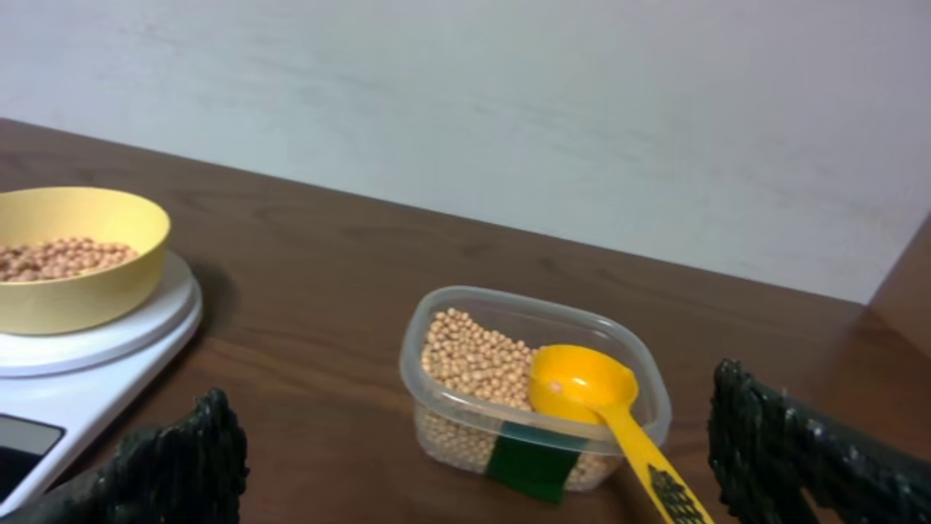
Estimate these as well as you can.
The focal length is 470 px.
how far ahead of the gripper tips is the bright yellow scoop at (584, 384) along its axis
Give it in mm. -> 160 mm
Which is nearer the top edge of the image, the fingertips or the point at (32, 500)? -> the fingertips
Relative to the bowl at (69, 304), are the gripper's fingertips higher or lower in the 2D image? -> lower
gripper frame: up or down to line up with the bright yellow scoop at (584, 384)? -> down
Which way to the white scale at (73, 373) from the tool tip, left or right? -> left
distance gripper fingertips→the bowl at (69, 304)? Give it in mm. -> 266 mm
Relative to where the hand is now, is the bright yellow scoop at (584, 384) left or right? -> right
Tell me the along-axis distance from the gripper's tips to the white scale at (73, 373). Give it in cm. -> 14.2 cm
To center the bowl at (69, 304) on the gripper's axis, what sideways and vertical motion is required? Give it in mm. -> 214 mm to the left; 57 mm down
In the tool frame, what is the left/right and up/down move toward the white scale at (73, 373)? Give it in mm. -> 222 mm to the left; 99 mm down
